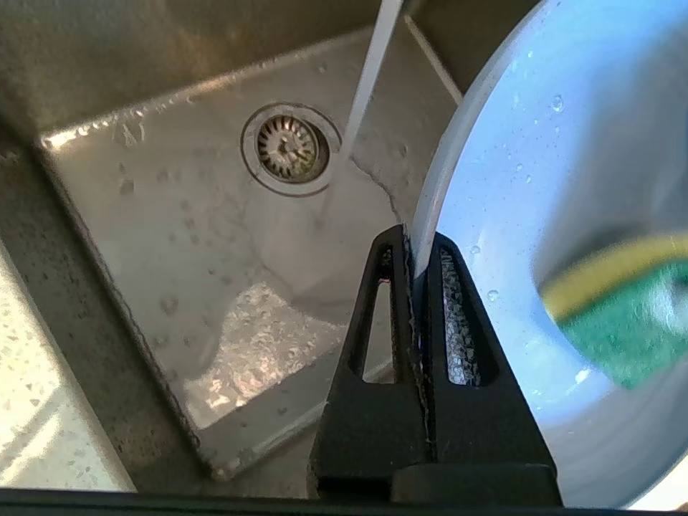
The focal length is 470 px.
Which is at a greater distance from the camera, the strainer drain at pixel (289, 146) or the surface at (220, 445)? The strainer drain at pixel (289, 146) is the farther one.
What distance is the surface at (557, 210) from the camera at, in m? It's roughly 0.184 metres from the lens.
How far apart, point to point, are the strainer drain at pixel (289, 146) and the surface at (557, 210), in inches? approx 16.0 inches
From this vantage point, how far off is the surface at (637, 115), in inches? It's roughly 7.3 inches from the lens.
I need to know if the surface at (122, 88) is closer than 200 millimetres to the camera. No
